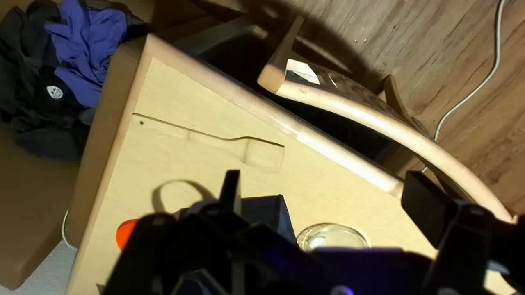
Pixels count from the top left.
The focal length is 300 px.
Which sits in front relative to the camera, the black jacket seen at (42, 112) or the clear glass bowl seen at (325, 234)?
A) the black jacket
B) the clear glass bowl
B)
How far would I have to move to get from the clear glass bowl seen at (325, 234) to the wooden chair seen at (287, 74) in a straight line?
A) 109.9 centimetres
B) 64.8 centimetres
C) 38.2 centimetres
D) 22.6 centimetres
C)
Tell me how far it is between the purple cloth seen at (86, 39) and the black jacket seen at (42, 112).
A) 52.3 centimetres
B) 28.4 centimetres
B)
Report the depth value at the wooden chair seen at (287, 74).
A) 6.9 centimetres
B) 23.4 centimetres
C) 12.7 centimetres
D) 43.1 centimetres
D)
